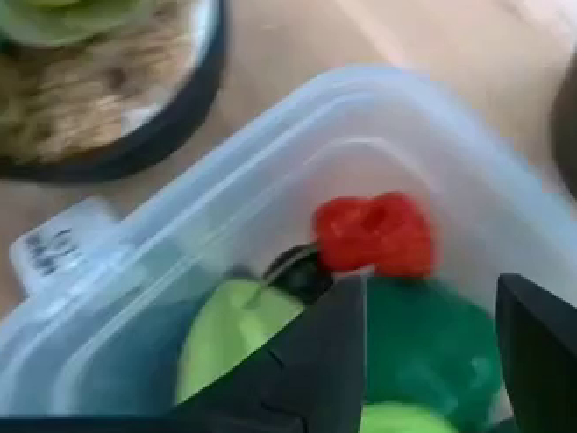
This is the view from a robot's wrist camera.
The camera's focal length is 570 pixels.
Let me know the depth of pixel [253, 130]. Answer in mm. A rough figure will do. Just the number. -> 126
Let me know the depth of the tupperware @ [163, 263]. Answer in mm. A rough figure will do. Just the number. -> 135
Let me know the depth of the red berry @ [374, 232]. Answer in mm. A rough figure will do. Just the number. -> 163
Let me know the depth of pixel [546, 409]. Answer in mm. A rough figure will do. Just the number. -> 76
